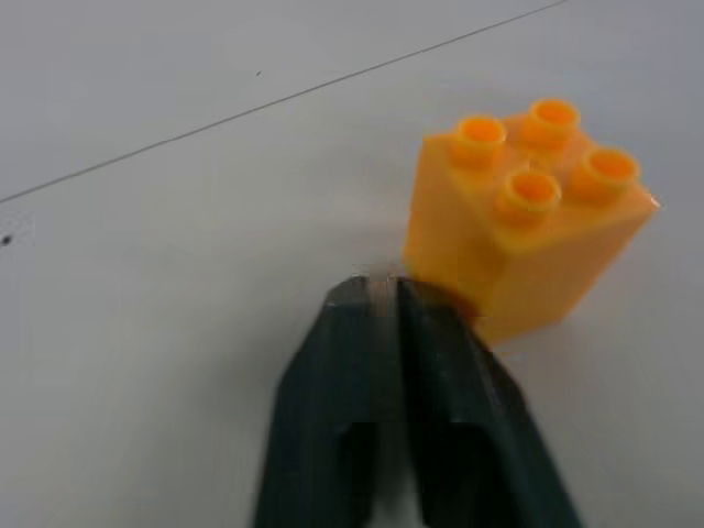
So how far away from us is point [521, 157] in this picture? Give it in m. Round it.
Point [521, 157] is at a depth of 0.08 m.

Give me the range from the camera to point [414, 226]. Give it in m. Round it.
The camera sees point [414, 226] at a depth of 0.10 m.

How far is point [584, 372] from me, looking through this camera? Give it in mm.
From where the picture was taken, point [584, 372] is about 90 mm away.

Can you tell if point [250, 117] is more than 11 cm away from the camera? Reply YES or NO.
YES

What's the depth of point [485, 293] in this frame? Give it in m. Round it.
Point [485, 293] has a depth from the camera of 0.08 m.

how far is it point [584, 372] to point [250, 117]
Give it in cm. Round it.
distance from point [584, 372] to point [250, 117] is roughly 13 cm

